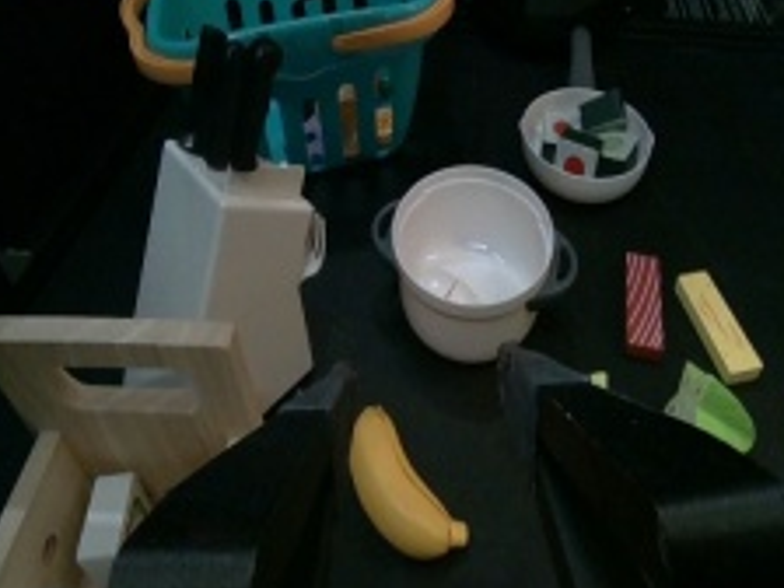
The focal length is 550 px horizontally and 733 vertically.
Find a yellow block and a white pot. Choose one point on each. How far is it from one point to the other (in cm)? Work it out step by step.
Yellow block: pixel (715, 327), depth ≈ 40.2 cm
White pot: pixel (474, 250), depth ≈ 45.0 cm
Offset across the image ≈ 17.9 cm
Depth offset = 45.0 − 40.2 = 4.8 cm
Distance = √(offset across the image² + depth offset²) = √(17.9² + 4.8²) = 18.5 cm
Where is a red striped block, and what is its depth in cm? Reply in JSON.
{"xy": [645, 334], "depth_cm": 40.1}
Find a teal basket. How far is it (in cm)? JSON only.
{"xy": [348, 82], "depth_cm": 47.7}
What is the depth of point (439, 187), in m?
0.429
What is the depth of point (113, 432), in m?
0.285
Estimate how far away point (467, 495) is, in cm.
34.7
